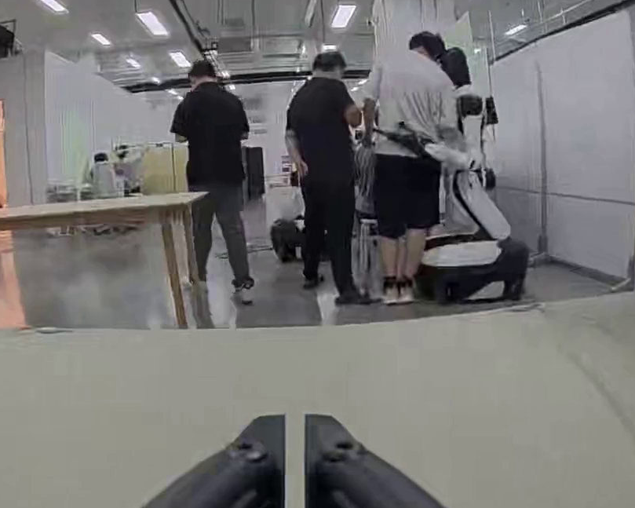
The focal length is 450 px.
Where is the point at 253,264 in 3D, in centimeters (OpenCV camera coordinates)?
(-58.6, 9.7, 409.9)

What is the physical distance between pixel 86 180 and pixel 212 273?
4.508 metres

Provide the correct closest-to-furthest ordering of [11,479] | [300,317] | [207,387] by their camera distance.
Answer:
[11,479], [207,387], [300,317]

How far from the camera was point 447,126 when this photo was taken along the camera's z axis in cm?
242.8

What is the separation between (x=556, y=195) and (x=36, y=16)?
8.143 m

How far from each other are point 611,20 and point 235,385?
3.034m

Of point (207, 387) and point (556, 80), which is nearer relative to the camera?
point (207, 387)

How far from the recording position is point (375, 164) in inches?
101.26

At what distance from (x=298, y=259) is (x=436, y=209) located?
1729mm

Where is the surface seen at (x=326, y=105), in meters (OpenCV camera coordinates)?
(0.063, -0.902, 2.618)

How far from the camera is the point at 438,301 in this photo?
2.601m

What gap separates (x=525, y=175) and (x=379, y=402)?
3.339m

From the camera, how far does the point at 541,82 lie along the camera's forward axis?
3.087m

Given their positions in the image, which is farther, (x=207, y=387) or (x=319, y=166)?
(x=319, y=166)

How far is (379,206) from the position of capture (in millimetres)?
2600

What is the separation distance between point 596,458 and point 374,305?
221.9 centimetres

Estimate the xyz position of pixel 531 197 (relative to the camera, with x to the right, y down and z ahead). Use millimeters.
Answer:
(1784, -448, 3432)

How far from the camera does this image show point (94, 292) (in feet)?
11.190

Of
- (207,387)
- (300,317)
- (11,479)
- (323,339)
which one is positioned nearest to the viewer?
(11,479)

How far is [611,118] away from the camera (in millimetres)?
2429

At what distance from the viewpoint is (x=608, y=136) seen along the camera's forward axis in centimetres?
248.5

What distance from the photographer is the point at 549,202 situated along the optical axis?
10.563 feet
